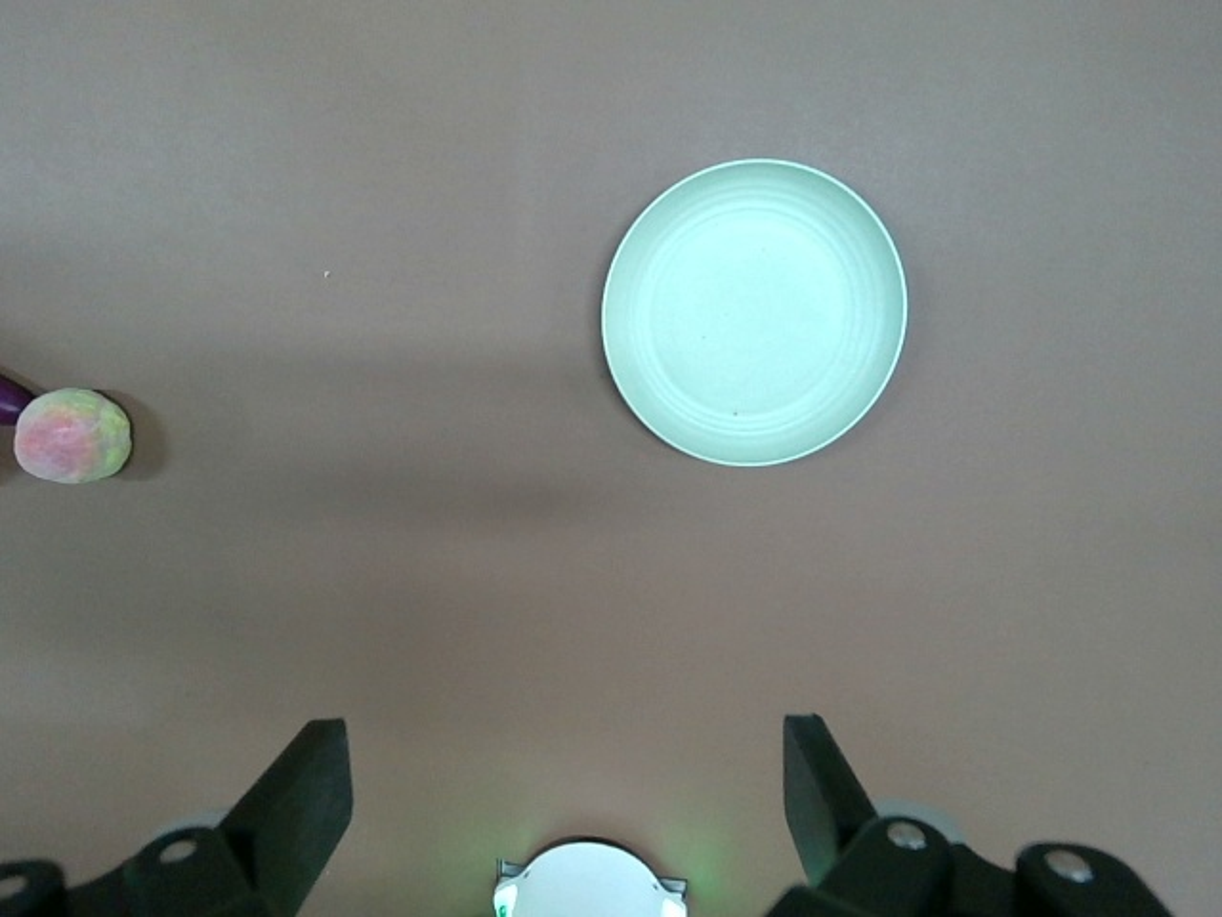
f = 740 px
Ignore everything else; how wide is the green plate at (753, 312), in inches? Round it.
Looks like 9 inches.

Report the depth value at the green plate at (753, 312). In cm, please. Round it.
Around 57 centimetres.

